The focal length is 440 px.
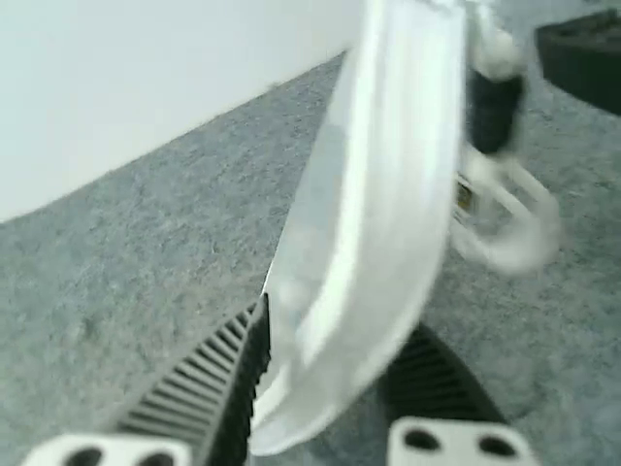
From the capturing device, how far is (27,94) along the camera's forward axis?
0.376 metres

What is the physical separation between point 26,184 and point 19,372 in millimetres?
194

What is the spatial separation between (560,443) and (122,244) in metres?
0.347

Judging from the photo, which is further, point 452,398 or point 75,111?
point 75,111

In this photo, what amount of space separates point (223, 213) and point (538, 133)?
26.0 centimetres

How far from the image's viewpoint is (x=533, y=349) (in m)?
0.238

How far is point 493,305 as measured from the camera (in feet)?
0.847

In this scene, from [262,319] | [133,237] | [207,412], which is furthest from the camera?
[133,237]

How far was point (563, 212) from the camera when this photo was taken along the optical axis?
0.928 ft

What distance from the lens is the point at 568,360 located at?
0.230 metres

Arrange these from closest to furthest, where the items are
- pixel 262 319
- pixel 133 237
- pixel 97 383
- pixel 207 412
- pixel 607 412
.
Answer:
pixel 207 412, pixel 262 319, pixel 607 412, pixel 97 383, pixel 133 237

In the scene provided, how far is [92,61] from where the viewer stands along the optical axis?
1.261 feet

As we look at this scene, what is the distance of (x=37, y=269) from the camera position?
397 mm

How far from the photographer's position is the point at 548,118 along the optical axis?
33.5 centimetres

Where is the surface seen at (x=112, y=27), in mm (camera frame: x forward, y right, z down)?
(375, -168, -177)

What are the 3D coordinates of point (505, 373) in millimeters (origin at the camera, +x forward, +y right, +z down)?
(234, 104, 73)

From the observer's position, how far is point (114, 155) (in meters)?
0.450

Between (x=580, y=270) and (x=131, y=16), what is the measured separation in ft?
1.285

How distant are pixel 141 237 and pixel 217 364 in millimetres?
320

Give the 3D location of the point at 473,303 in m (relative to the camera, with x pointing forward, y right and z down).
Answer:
(0.261, 0.098, 0.041)

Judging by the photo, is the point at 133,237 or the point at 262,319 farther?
the point at 133,237

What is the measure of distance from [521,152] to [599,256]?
0.100m
